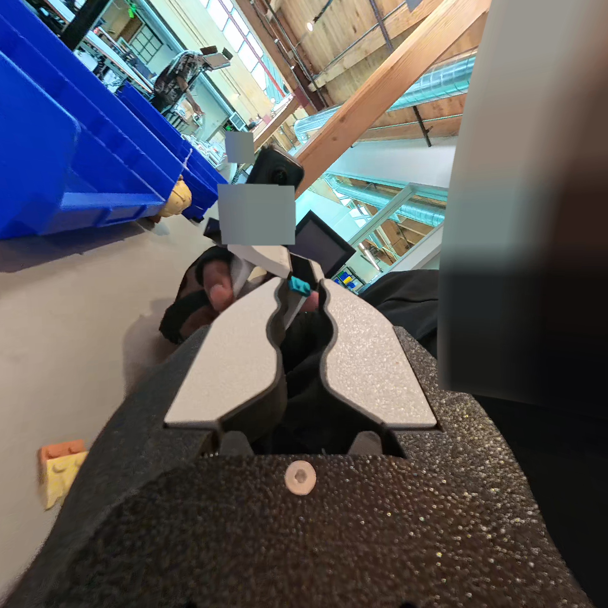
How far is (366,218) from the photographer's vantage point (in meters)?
4.670

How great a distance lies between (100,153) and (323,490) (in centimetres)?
42.3

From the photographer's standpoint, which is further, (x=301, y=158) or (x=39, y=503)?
(x=301, y=158)

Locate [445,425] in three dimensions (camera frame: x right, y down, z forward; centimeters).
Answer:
(3.4, 3.0, 6.2)

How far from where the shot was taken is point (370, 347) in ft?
0.277

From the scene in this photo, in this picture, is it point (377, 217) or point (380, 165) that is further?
point (380, 165)

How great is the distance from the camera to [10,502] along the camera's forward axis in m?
0.100

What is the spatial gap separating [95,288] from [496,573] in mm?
271

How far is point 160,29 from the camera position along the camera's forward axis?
4510 mm

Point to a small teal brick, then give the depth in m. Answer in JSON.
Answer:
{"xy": [298, 287], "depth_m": 0.141}

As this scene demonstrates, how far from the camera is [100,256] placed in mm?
244

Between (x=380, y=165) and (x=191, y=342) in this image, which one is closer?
(x=191, y=342)

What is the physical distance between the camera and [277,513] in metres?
0.044

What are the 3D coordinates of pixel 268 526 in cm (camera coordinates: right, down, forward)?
(-0.6, 3.7, 4.3)

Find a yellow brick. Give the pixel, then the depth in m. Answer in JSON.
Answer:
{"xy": [60, 467], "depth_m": 0.113}

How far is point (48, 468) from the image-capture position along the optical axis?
11.1cm

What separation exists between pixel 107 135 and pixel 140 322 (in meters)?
0.250

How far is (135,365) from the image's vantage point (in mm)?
188

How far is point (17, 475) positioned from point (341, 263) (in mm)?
842
